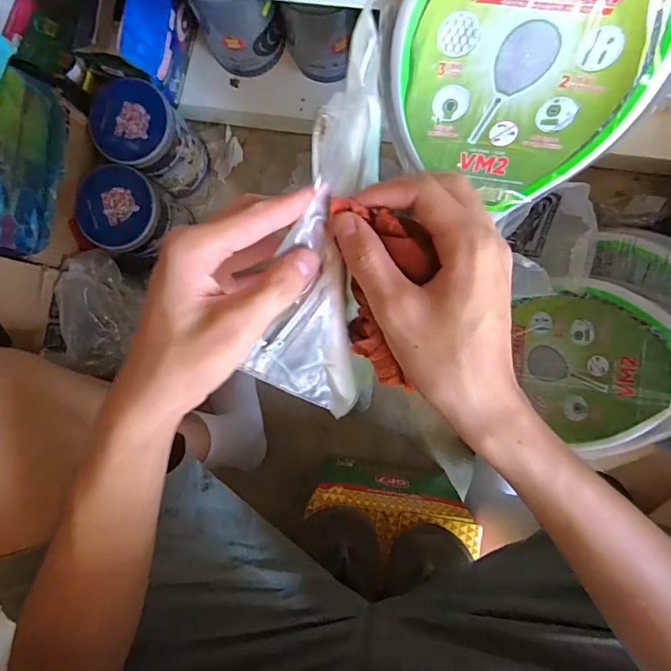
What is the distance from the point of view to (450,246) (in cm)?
22.2

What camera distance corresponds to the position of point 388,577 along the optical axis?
1.746 ft

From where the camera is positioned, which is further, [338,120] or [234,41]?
[234,41]

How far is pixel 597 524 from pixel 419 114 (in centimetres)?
39.0

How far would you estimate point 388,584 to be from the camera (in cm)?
53.1

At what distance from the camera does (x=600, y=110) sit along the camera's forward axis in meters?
0.424

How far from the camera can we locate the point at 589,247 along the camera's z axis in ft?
1.856

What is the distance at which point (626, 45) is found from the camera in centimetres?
37.8

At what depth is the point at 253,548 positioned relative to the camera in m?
0.414

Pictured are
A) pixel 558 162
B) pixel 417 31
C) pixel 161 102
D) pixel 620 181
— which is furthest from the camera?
pixel 620 181

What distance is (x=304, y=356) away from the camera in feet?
0.898

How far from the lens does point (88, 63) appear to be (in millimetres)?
621

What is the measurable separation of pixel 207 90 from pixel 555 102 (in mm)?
518

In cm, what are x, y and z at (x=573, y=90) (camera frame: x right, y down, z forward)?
(21.4, -21.9, 41.4)

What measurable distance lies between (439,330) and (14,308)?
1.727 ft

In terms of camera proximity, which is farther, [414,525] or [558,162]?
[414,525]

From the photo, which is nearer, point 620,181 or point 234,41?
point 234,41

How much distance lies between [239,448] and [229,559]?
11.06 inches

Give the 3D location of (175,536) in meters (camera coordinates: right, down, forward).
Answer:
(-0.138, 0.174, 0.374)

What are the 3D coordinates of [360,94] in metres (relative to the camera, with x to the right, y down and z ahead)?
(0.015, -0.146, 0.276)

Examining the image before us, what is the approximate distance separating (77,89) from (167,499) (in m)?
0.601

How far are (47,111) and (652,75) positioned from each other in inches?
24.98

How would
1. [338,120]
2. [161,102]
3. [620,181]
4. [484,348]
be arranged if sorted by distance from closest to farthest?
1. [484,348]
2. [338,120]
3. [161,102]
4. [620,181]
